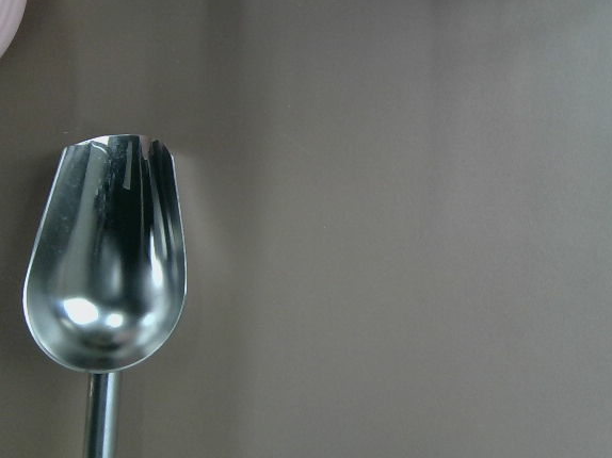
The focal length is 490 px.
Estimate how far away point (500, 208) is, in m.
0.33
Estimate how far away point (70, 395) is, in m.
0.34
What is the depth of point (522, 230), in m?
0.34
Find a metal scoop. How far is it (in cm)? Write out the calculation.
Location: (105, 277)
Endpoints: (26, 275), (180, 313)
Size in pixels = √((180 - 26)² + (313 - 275)²) = 159 px
Physical size ≈ 9.3 cm
Depth = focal length · physical size / size in pixels = 490 · 9.3 / 159 = 28.7 cm
